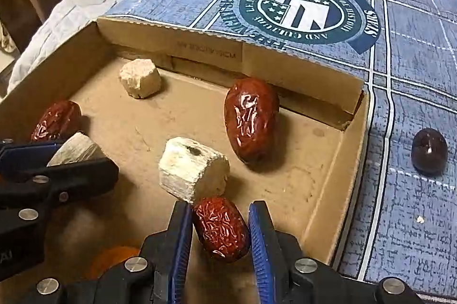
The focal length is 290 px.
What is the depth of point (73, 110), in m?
0.169
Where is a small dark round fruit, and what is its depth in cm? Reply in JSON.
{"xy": [429, 144], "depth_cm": 13.2}
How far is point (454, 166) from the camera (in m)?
0.137
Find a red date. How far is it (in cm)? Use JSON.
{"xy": [252, 103], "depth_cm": 14.7}
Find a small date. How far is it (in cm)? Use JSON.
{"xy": [220, 225], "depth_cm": 11.0}
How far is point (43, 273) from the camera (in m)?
0.122
